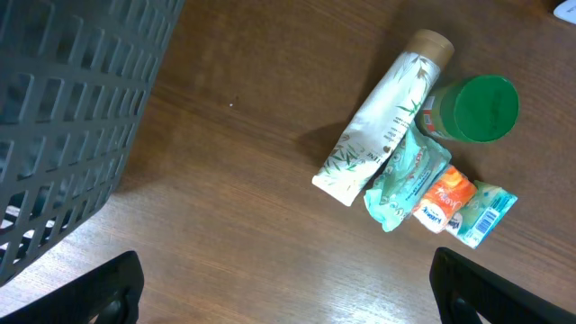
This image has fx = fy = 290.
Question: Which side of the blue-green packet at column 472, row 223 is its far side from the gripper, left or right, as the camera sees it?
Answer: Right.

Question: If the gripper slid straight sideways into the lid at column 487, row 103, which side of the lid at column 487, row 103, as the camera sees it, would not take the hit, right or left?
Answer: Right.

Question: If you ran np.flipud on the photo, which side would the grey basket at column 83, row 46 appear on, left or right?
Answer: Left.

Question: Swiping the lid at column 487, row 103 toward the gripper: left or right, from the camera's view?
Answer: Left.

